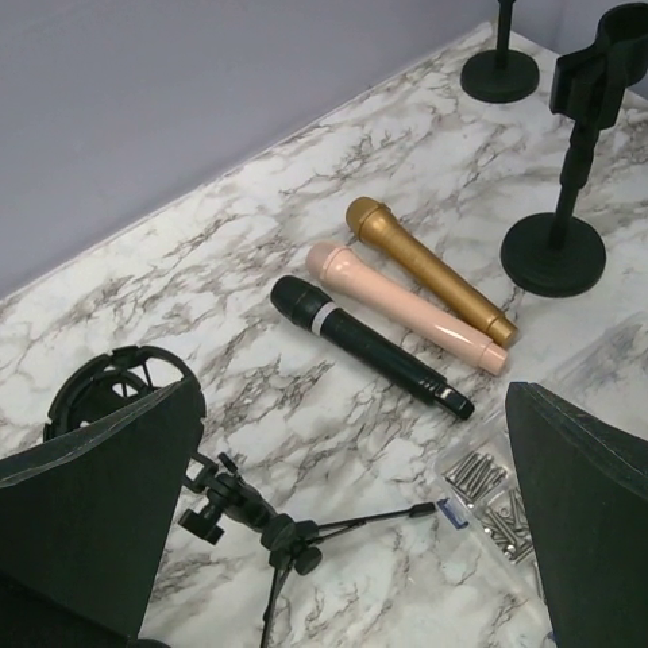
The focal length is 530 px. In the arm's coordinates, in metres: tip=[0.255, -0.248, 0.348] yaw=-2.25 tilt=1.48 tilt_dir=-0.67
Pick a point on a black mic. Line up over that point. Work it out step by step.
Black mic: at (296, 297)
Going straight down, the gripper lands at: (409, 586)
Offset right in the picture ≈ -0.102 m
Offset up in the picture ≈ 0.260 m
Picture right, in the arm's axes = (cos(yaw), sin(yaw)) = (cos(-2.25), sin(-2.25)) = (-0.628, -0.778)
Picture up, in the arm's axes = (-sin(yaw), cos(yaw)) = (0.778, -0.628)
Move = offset right × picture right + offset up × picture up = -0.102 × (-0.628, -0.778) + 0.260 × (0.778, -0.628) = (0.266, -0.084) m
Goal = tip + move = (0.255, -0.248) + (0.266, -0.084) = (0.521, -0.332) m
Distance to move = √(0.266² + (-0.084)²) = 0.279 m
Already lined up (within 0.02 m)? 0.279 ≥ 0.02, so no
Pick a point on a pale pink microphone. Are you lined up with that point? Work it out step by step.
Pale pink microphone: at (331, 262)
Going straight down, the gripper lands at: (409, 586)
Offset right in the picture ≈ -0.068 m
Offset up in the picture ≈ 0.301 m
Picture right, in the arm's axes = (cos(yaw), sin(yaw)) = (cos(-2.25), sin(-2.25)) = (-0.628, -0.778)
Picture up, in the arm's axes = (-sin(yaw), cos(yaw)) = (0.778, -0.628)
Move = offset right × picture right + offset up × picture up = -0.068 × (-0.628, -0.778) + 0.301 × (0.778, -0.628) = (0.277, -0.136) m
Goal = tip + move = (0.255, -0.248) + (0.277, -0.136) = (0.532, -0.384) m
Distance to move = √(0.277² + (-0.136)²) = 0.309 m
Lined up (within 0.02 m)? 0.309 ≥ 0.02, so no
